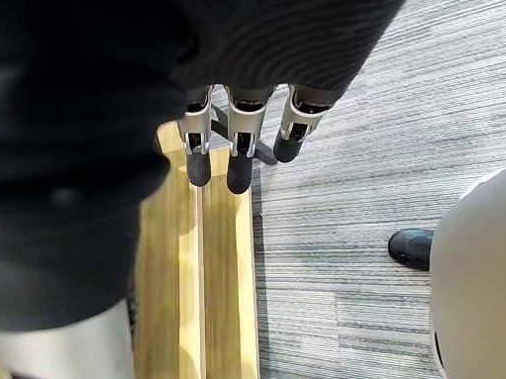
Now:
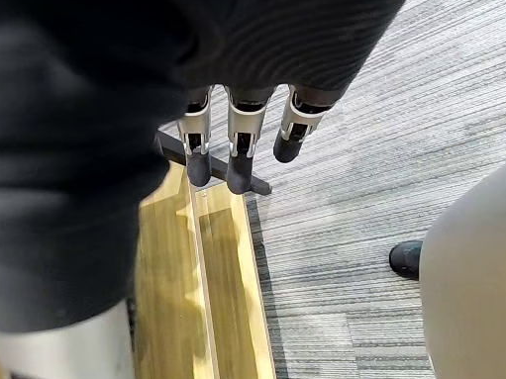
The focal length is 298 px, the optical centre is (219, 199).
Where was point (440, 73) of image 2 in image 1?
[475, 57]
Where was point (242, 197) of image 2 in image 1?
hidden
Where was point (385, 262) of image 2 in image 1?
[384, 247]
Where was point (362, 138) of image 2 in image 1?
[380, 116]
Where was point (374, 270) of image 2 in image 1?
[371, 254]
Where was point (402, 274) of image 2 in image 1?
[399, 261]
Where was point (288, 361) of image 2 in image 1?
[271, 332]
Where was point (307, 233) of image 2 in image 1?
[308, 209]
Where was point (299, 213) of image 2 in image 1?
[303, 188]
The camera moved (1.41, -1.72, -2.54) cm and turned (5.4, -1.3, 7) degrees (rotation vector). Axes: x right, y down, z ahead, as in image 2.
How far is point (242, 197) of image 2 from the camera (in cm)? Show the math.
Match in image 1: hidden, so can't triangulate
Estimated depth ≈ 60.2 cm
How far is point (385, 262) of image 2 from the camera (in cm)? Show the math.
Match in image 1: (384, 247)
Lens distortion: small
Without the rotation = (384, 247) rotated by (-5.4, 1.3, -7) degrees = (402, 255)
Shift in x = 402 - 385 = 17 px
Pixels from centre = 402 - 219 = 183 px
Depth = (focal length * move right - pixels from centre * move ahead) / shift = (298 * 1.41 - 183 * (-2.54)) / 17 = (420.18 - (-464.82)) / 17 = 885 / 17 = 52.1 cm
